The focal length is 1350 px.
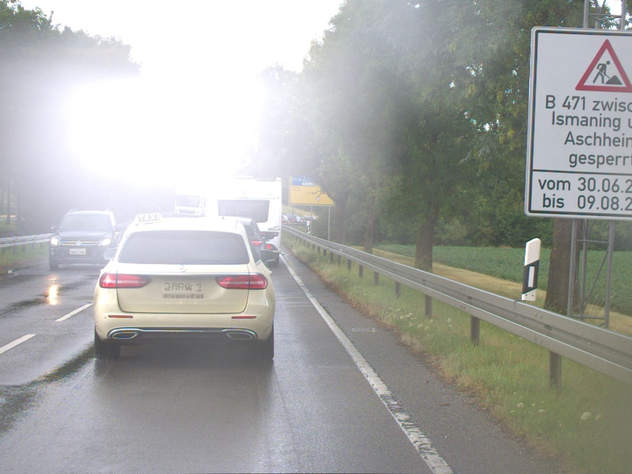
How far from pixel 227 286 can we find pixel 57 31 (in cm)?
5270

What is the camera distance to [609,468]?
767cm

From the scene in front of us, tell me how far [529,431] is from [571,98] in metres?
9.53

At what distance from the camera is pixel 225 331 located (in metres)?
12.8

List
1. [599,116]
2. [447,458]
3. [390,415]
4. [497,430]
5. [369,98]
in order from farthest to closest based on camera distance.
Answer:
[369,98] → [599,116] → [390,415] → [497,430] → [447,458]

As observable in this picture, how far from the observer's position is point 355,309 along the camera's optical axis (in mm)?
21795

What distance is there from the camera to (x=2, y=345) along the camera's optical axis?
608 inches

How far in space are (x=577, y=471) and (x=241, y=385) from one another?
508cm

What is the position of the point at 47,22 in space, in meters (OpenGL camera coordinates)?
(-12.44, 9.89, -62.60)

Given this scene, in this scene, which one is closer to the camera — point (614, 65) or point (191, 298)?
point (191, 298)

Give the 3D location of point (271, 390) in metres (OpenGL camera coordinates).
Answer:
(-0.43, -1.47, -13.00)

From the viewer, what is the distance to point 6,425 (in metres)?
9.52

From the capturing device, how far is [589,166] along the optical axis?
58.8 ft

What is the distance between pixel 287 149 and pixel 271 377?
220 feet

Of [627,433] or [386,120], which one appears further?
[386,120]

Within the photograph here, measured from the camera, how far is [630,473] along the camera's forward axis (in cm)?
760

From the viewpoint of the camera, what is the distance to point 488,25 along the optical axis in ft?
65.4

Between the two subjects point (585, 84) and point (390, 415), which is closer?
point (390, 415)

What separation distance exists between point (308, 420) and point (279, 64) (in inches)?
2770

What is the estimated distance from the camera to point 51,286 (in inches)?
1075

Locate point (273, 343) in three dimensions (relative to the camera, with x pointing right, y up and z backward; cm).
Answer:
(-42, -102, -1309)

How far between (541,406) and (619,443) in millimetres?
1545

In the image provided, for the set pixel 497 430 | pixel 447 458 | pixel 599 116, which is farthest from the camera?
pixel 599 116
